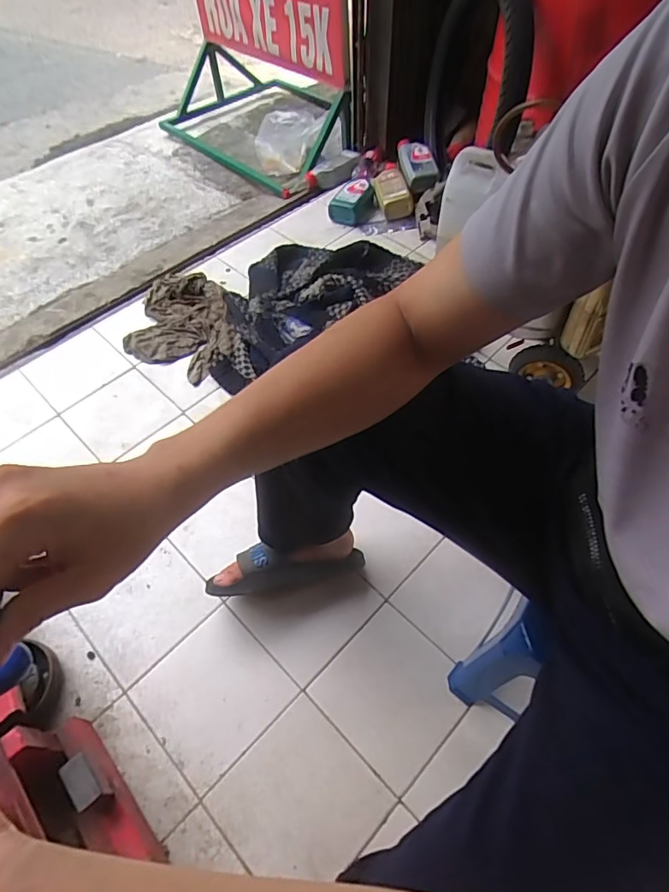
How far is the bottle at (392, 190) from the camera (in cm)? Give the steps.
Edges: (381, 170), (403, 219)
True span ≈ 14.8 cm
Apparent span = √((403 − 381)² + (219 − 170)²) = 54 px
Focal length ≈ 500 px
Distance from the camera = focal length × true span / apparent span = 500 × 14.8 / 54 = 137.0 cm
